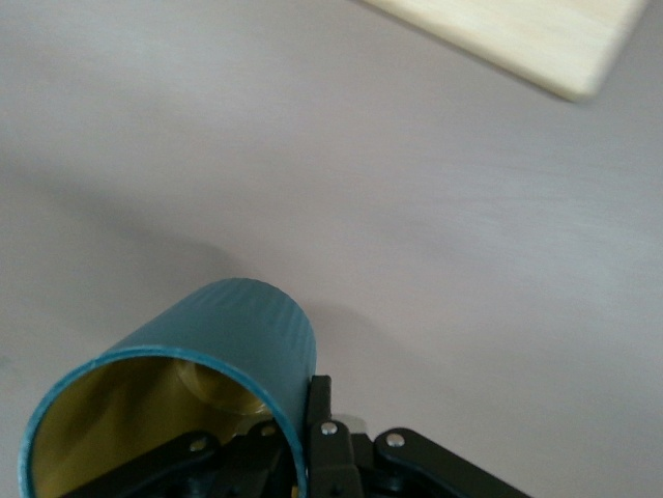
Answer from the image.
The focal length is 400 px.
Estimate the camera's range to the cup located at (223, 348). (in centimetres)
12.3

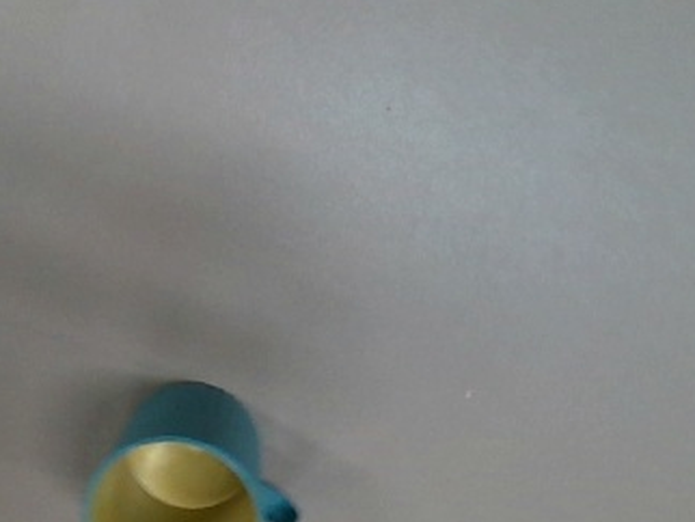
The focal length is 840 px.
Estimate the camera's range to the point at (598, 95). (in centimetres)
44.1

